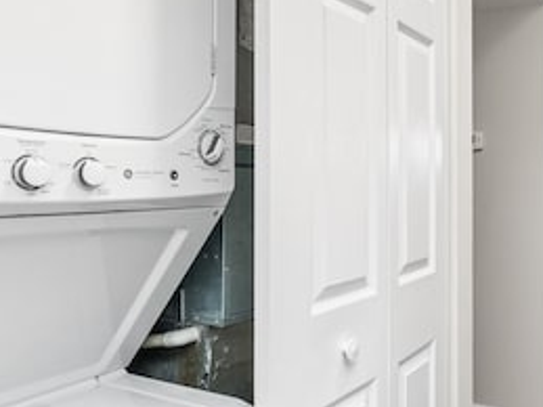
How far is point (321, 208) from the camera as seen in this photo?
1071 mm

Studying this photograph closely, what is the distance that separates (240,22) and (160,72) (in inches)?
14.6

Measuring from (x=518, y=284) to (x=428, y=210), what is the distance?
1.52m

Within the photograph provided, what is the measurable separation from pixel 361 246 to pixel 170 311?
451mm

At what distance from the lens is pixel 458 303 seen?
1607 millimetres

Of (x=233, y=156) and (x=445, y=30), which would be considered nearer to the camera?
(x=233, y=156)

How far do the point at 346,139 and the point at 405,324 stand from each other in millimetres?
506

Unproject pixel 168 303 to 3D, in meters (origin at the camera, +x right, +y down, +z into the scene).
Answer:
(-0.20, 0.21, 1.30)

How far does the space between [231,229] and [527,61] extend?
2.04m

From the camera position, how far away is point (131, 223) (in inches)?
40.0

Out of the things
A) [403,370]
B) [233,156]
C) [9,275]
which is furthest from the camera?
[403,370]

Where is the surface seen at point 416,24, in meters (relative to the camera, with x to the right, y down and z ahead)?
(0.36, -0.45, 1.36)

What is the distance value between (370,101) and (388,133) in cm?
11

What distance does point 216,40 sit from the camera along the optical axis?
1.10 metres

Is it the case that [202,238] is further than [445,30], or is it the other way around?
[445,30]

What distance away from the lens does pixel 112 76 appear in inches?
36.9

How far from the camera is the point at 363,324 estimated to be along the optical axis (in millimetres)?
1185

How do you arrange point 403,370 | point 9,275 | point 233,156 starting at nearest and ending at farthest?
point 9,275
point 233,156
point 403,370

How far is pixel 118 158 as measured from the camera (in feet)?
3.09

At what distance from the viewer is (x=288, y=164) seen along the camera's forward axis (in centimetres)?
98

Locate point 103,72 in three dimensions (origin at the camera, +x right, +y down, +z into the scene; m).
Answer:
(-0.24, -0.20, 0.93)

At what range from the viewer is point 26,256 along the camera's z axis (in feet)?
3.05
